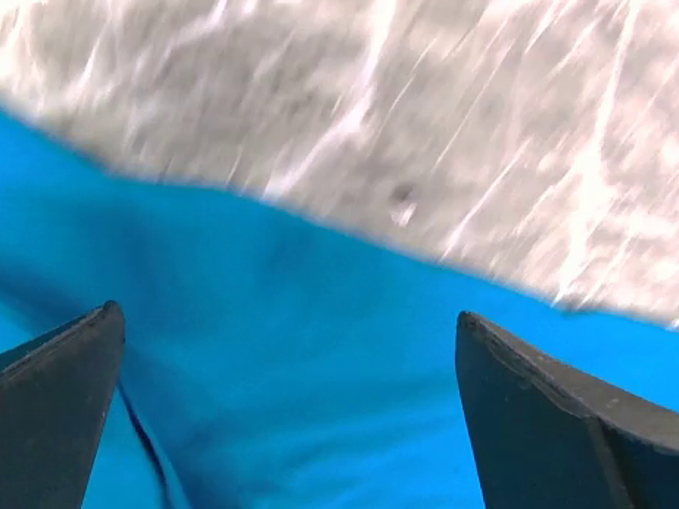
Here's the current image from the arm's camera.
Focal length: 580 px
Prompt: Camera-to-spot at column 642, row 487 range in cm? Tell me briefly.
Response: Maybe 6.7 cm.

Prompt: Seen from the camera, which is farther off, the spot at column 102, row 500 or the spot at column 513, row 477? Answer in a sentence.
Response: That's the spot at column 102, row 500.

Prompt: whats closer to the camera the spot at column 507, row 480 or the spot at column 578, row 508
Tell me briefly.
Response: Closer: the spot at column 578, row 508

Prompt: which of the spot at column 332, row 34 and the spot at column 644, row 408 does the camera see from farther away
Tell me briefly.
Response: Farther: the spot at column 332, row 34

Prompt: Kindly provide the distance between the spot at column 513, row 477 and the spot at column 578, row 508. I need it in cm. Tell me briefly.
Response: Roughly 2.6 cm.

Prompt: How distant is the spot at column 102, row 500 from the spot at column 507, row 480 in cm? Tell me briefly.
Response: Looks like 15.9 cm.

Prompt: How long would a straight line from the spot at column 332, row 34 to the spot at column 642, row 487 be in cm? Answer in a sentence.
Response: It's about 15.9 cm.

